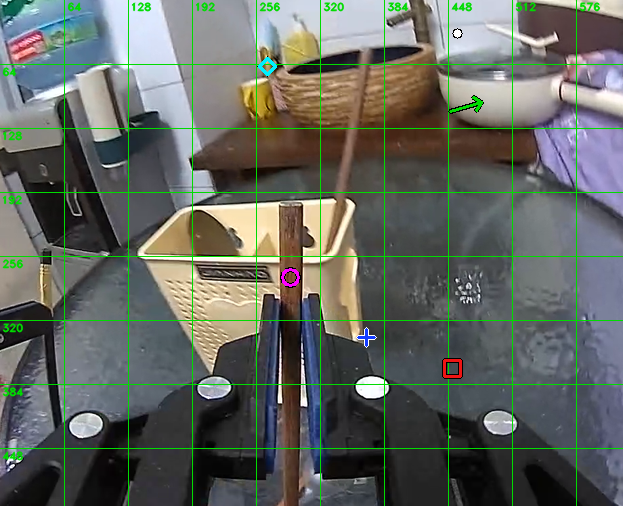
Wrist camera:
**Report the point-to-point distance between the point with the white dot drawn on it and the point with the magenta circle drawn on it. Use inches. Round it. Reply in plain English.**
Measured point to point, the point with the white dot drawn on it and the point with the magenta circle drawn on it are 45 inches apart.

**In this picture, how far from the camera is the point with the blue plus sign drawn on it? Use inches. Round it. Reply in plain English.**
The range from the camera to the point with the blue plus sign drawn on it is 15 inches.

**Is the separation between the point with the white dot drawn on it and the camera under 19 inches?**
no

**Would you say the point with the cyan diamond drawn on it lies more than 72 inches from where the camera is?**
no

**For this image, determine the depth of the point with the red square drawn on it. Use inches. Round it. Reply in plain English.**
Seen from the camera, the point with the red square drawn on it lies at a depth of 13 inches.

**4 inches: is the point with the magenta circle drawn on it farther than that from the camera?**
yes

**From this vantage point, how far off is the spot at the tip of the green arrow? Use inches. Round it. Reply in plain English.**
The spot at the tip of the green arrow lies at roughly 28 inches from the camera.

